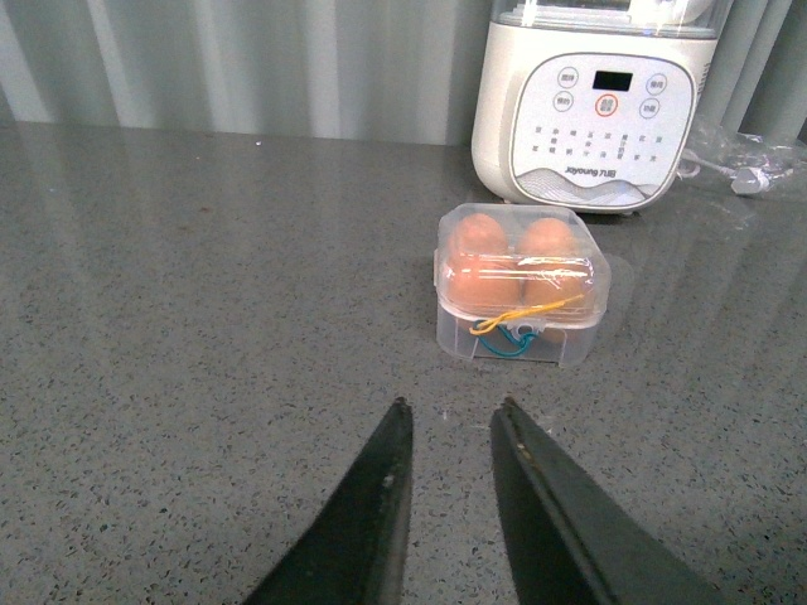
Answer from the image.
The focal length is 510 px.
gap between jaw tips and the box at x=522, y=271? About 7.8 inches
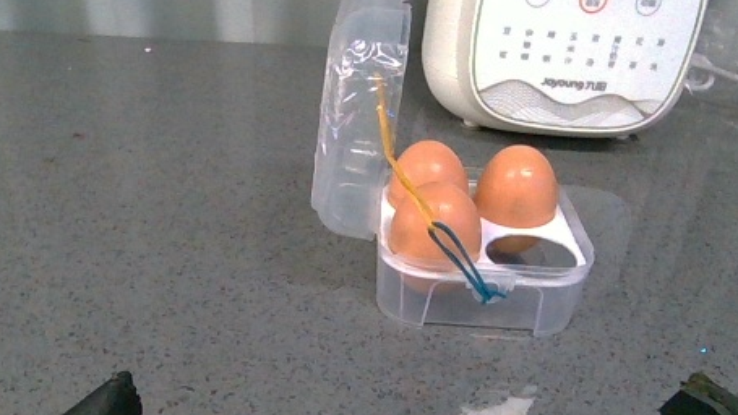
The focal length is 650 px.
gap between jaw tips and the egg at x=516, y=193? About 9.4 inches
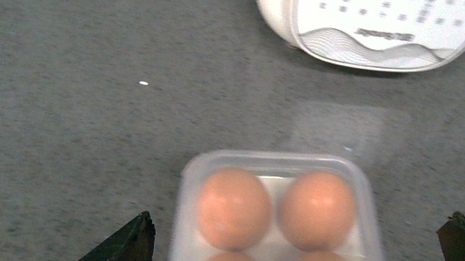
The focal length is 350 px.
gap between jaw tips and the top egg at x=234, y=203? About 2.8 inches
